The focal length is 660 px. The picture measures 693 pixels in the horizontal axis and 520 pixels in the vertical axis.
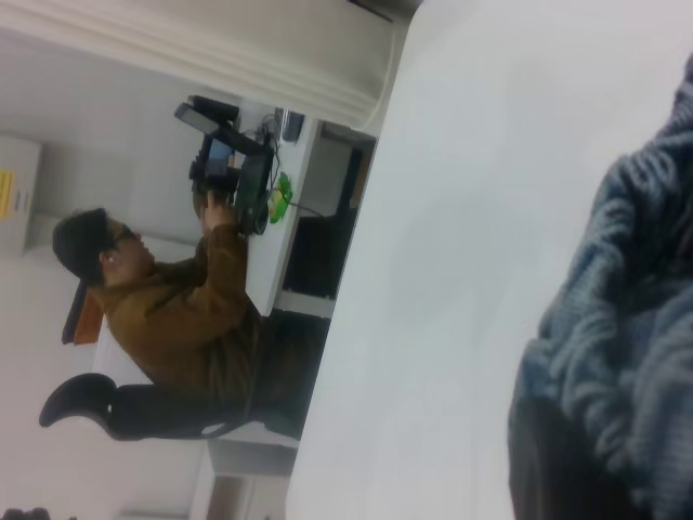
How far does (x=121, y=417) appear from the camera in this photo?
2.077m

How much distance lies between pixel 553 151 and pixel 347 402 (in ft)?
1.171

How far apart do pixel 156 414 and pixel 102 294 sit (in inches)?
16.50

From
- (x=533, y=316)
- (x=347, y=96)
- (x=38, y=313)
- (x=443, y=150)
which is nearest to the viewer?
(x=533, y=316)

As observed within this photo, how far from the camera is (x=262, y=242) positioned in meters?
1.972

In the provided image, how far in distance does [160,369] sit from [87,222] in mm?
502

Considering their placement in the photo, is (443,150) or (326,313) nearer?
(443,150)

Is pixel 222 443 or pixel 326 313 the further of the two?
pixel 222 443

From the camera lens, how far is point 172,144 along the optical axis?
315.4cm

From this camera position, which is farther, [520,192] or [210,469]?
[210,469]

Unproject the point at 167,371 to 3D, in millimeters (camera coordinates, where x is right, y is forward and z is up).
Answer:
(-537, 2037, -324)

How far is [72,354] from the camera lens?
309.4cm

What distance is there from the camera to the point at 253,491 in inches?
128.07

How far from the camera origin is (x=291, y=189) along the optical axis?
1.780m

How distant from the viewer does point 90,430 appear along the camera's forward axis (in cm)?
316.1

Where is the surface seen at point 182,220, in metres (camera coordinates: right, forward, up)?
(-0.775, 3.213, 0.221)

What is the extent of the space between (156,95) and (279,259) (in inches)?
68.38

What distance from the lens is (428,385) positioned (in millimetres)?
528

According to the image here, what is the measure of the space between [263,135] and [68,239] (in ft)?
2.519

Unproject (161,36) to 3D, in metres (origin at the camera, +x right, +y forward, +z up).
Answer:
(-0.199, 0.736, 0.255)

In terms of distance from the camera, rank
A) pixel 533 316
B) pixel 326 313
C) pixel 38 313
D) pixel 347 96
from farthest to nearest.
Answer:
1. pixel 38 313
2. pixel 326 313
3. pixel 347 96
4. pixel 533 316

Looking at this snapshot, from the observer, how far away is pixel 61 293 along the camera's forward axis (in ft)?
9.996

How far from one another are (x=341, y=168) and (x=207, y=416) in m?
1.891
